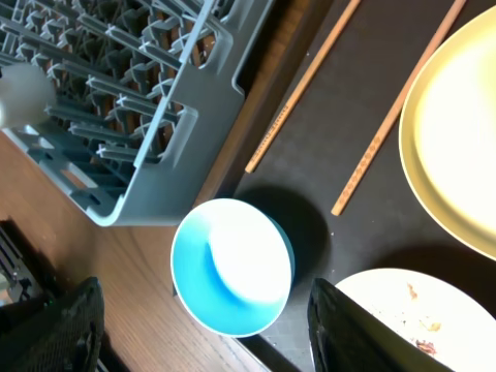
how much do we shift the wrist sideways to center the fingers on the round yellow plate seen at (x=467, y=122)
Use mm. right 192 millimeters
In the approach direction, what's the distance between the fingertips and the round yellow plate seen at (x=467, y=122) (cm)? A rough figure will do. approx. 17 centimeters
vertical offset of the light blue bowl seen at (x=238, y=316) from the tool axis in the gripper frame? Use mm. down 169 millimeters
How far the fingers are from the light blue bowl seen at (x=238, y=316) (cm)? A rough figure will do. approx. 23 centimeters
